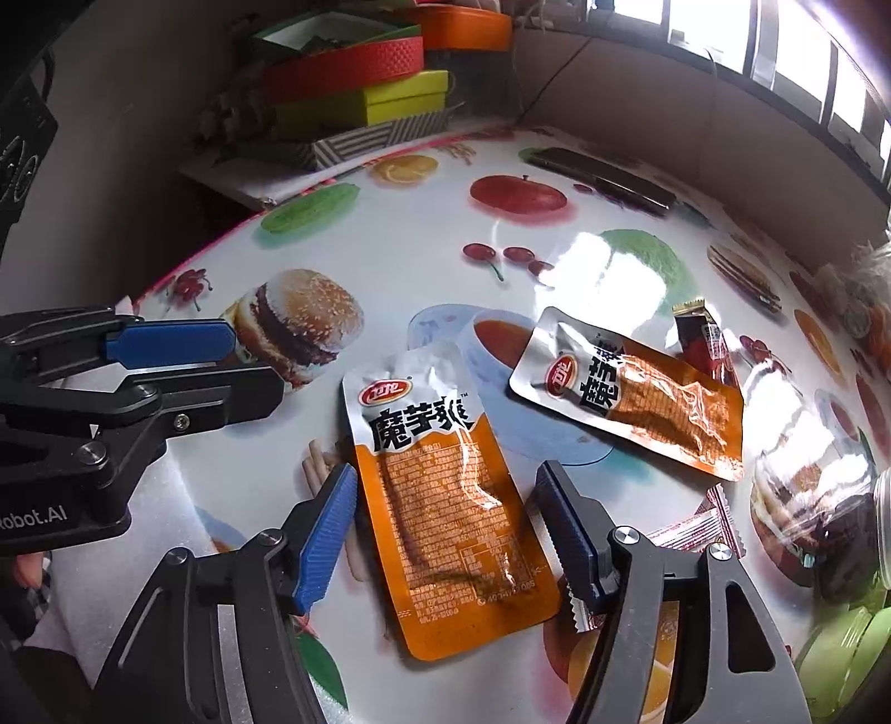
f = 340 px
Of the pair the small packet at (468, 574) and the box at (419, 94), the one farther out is the box.
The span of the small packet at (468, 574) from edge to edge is 2.0 inches.
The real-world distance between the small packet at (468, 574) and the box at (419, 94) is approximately 19.5 inches.
